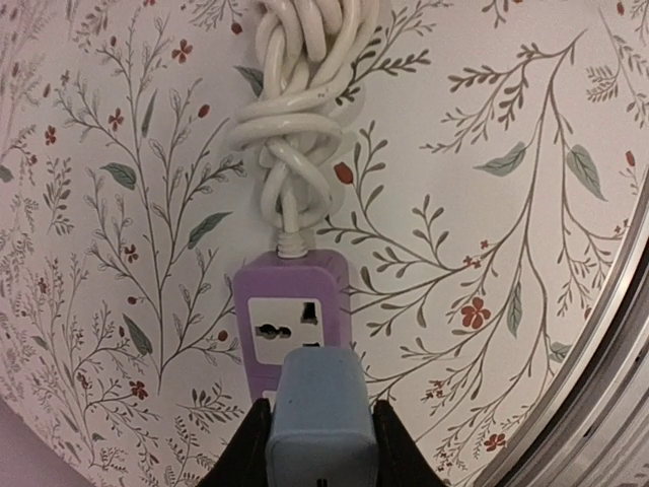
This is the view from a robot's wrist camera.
<question>What depth would a depth sensor at the camera report for the strip near (x=292, y=304)? A rough figure will do.</question>
<answer>about 148 millimetres</answer>
<question>Order the spot at (x=262, y=178) and the spot at (x=65, y=192) by distance to the camera: which is closest?</question>
<answer>the spot at (x=262, y=178)</answer>
<question>What distance separates the spot at (x=126, y=135) from the camera? A rough figure will do.</question>
<answer>about 187 millimetres</answer>
